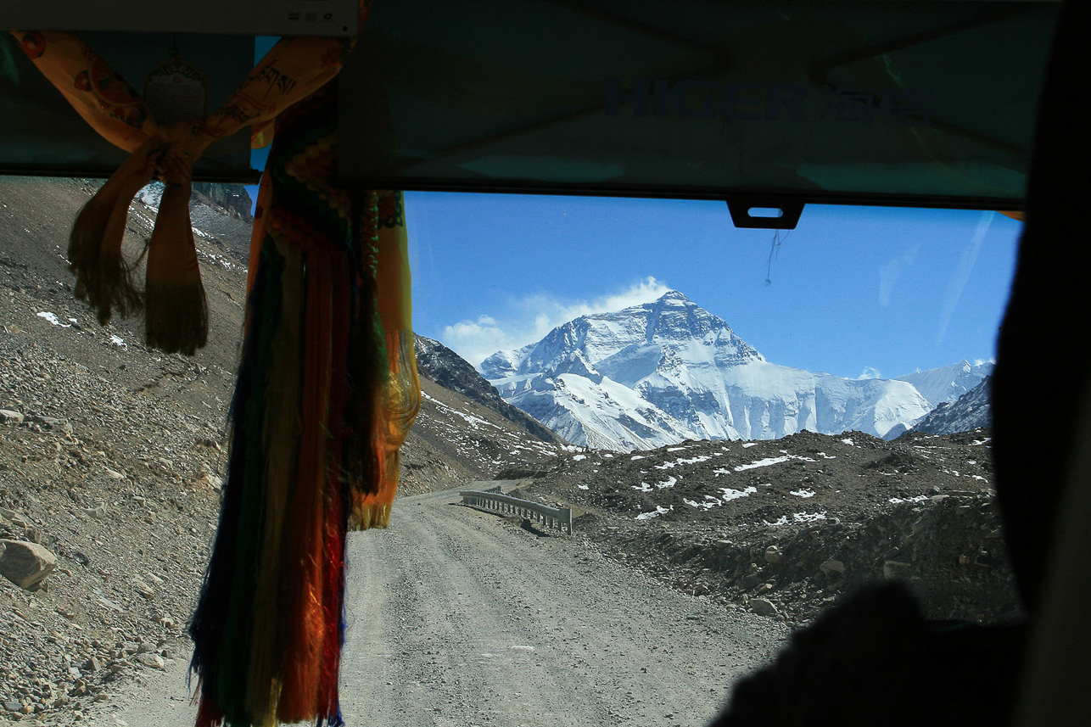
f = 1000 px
[INFO] the scarf tassel at column 175, row 270 width across: 5.9cm.
[INFO] the scarf fringe at column 109, row 238–the scarf tassel at column 175, row 270 distance: 7.9cm.
[INFO] the scarf fringe at column 109, row 238 camera depth: 115.1cm.
